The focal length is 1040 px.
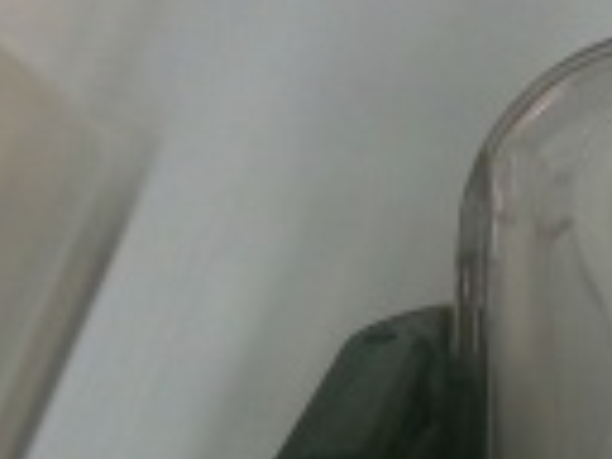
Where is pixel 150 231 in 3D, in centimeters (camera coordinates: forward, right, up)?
(20.9, -2.8, -0.1)

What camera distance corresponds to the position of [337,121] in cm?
20.2

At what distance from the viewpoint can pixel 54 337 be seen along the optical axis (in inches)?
8.28

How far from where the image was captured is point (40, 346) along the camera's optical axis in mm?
211

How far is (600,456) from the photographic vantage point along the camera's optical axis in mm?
77

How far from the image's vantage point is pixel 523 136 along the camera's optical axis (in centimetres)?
8.3

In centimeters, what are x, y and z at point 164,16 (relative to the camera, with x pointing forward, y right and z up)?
(22.2, -2.5, 4.1)

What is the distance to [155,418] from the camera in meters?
0.198

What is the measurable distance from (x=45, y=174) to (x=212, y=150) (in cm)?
3.4

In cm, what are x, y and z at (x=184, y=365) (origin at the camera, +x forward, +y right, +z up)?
(19.9, -2.1, -2.5)

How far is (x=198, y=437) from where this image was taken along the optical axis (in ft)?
0.636

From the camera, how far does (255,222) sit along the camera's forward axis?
0.663 feet

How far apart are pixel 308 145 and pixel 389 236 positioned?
24 mm

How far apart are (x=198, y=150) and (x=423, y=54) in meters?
0.046

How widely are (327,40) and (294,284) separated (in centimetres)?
4.8

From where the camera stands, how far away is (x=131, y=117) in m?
0.218

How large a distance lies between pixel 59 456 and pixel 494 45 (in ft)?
0.360
